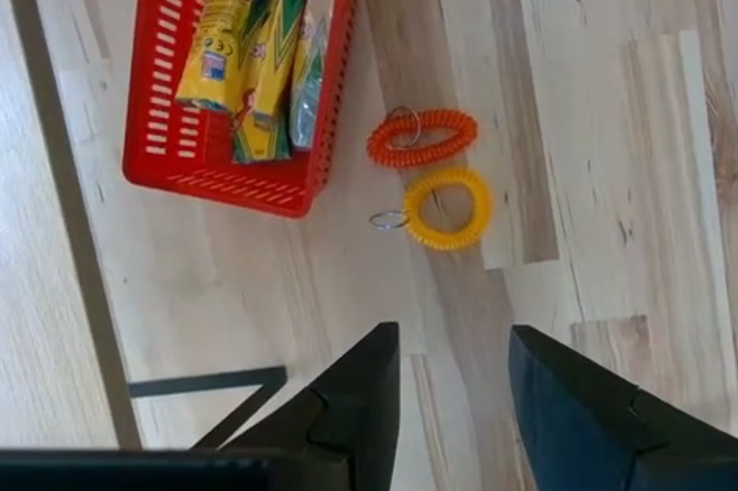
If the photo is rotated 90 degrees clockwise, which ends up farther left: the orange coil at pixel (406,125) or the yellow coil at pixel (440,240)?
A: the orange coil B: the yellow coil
B
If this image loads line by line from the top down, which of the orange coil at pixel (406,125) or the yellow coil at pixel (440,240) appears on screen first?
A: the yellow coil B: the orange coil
B
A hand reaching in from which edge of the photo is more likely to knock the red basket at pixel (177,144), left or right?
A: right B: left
B
